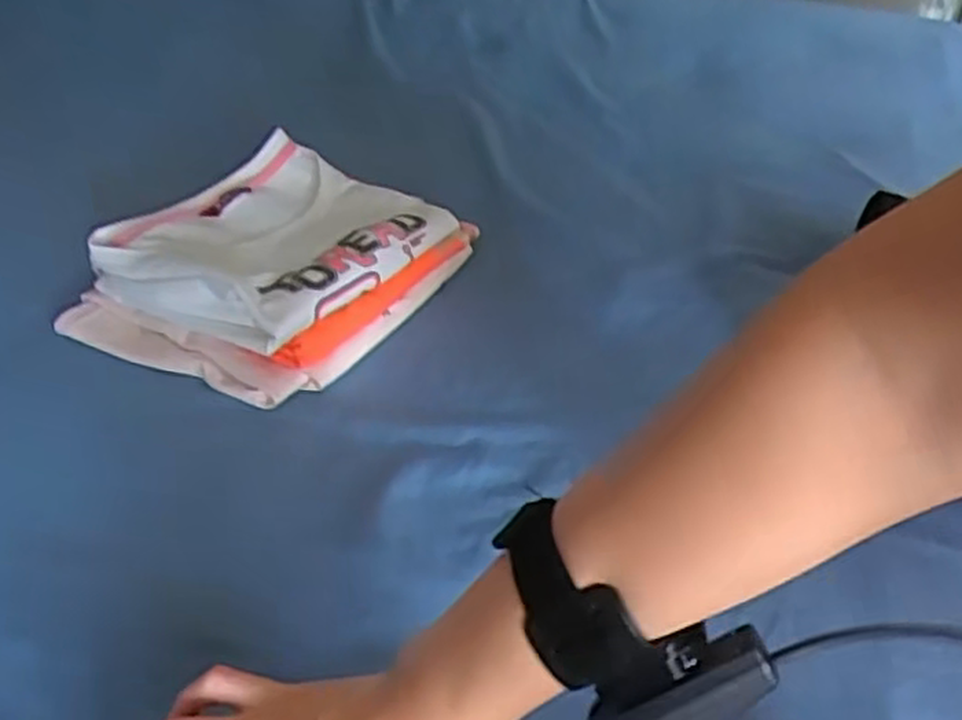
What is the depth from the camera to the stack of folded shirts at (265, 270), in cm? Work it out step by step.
Edge pixels: (55, 330), (477, 229)
Actual size parallel to the image plane ≈ 35.0 cm
Apparent size = sqrt((477 - 55)^2 + (330 - 229)^2) = 434 px
Focal length ≈ 870 px
Depth = focal length * actual size / apparent size = 870 * 35.0 / 434 = 70.2 cm
